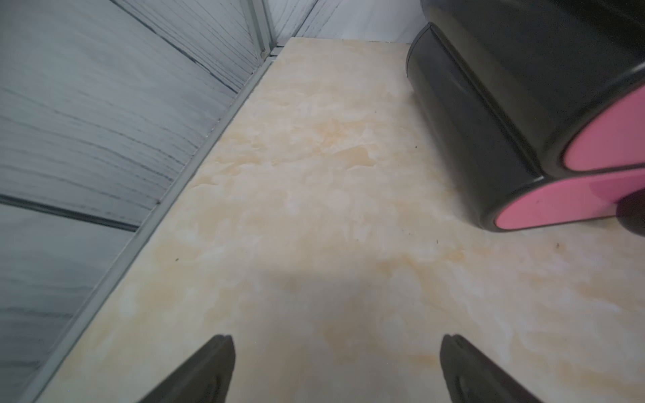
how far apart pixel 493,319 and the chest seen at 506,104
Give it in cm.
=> approximately 12.2 centimeters
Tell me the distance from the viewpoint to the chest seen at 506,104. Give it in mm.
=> approximately 131 millimeters
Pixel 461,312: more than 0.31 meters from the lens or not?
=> no
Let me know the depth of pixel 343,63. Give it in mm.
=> approximately 303 millimeters
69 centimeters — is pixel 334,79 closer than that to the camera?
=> yes
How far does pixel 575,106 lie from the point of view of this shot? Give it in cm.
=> approximately 9.4 centimeters
